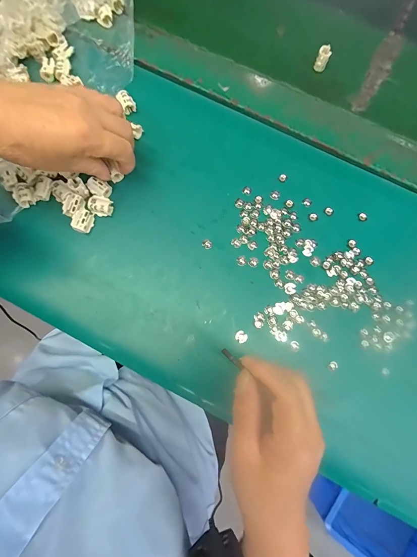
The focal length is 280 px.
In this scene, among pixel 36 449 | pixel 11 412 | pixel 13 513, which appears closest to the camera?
pixel 13 513

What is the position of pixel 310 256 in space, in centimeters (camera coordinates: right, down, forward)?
(10.6, -2.3, 29.6)

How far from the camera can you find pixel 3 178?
28.7 centimetres

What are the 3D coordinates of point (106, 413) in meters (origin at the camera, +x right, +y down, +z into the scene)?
(-0.123, 0.162, 0.343)

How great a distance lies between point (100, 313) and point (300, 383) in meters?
0.190

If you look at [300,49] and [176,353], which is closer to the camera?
[176,353]

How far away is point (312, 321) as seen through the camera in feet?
0.922

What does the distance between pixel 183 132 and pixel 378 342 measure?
0.305 meters

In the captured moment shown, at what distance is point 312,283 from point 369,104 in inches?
9.34

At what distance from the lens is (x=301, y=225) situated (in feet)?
0.995

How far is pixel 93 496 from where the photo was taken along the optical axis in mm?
208

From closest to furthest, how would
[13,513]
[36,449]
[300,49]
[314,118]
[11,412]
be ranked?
1. [13,513]
2. [36,449]
3. [11,412]
4. [314,118]
5. [300,49]

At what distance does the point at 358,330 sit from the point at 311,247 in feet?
0.309

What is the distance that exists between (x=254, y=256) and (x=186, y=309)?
89 millimetres

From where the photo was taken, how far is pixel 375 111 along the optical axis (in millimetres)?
343

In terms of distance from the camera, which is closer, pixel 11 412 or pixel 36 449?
pixel 36 449

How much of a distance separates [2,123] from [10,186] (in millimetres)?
108

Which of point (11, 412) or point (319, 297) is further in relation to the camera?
point (319, 297)

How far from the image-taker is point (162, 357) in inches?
10.62

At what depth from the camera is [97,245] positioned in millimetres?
294

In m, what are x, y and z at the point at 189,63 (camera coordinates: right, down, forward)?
(-0.023, -0.253, 0.335)

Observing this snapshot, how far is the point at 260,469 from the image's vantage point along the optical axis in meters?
0.192

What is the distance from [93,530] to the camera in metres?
0.189
